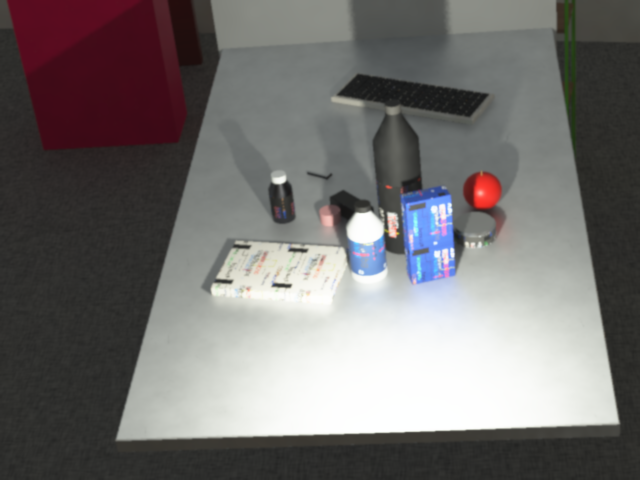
depth diff the keyboard at (x=415, y=98) - the book at (x=281, y=272) (m): 0.53
range to the surface at (x=330, y=286) (m): 2.61
the can at (x=474, y=230) range from camera (m): 2.68
line length the book at (x=281, y=272) to the bottle at (x=366, y=244) (m): 0.19
sensor-to-bottle at (x=366, y=244) distance (m): 2.59
